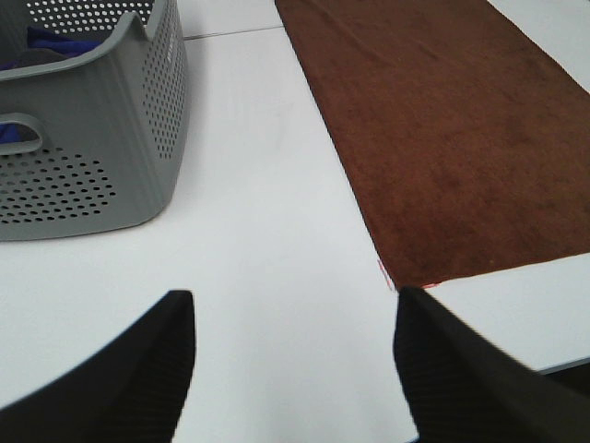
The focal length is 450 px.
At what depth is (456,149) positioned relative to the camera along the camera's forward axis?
0.513 metres

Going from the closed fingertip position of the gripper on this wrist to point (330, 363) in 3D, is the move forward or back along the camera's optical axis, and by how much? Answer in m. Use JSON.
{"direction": "forward", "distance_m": 0.240}

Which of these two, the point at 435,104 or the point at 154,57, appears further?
the point at 435,104

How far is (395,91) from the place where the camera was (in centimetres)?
58.4

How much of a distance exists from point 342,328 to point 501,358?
30.5cm

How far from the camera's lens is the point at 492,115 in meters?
0.548

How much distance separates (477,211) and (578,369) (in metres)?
0.159

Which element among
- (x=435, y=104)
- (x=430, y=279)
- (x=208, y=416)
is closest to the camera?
(x=208, y=416)

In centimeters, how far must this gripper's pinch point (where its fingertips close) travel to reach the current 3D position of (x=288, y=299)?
28.2

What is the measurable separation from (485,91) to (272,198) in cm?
31.5

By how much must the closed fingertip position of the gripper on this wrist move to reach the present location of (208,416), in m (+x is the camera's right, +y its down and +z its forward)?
(-0.062, 0.127, 0.217)

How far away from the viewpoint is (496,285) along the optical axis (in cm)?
40.2

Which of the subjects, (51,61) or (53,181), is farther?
(51,61)

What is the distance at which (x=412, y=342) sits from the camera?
0.348 feet

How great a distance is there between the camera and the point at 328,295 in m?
0.399

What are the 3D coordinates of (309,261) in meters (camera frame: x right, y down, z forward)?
(0.015, 0.056, 0.422)

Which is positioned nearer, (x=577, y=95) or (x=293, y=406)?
(x=293, y=406)

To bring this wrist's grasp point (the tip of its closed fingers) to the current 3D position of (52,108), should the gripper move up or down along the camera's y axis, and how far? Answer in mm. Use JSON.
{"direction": "up", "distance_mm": 98}

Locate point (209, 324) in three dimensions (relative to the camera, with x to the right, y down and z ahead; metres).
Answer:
(-0.070, 0.104, 0.384)

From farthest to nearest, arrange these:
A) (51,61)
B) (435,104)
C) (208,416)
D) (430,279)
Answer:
(435,104) → (51,61) → (430,279) → (208,416)

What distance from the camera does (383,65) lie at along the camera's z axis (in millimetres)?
622

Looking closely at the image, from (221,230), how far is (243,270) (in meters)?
0.053

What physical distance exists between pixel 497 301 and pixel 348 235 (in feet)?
0.461

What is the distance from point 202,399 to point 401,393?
15.0cm

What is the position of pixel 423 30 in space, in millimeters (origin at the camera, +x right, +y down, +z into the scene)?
(192, -251, 675)

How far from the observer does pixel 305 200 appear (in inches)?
18.51

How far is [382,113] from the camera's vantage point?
0.556 metres
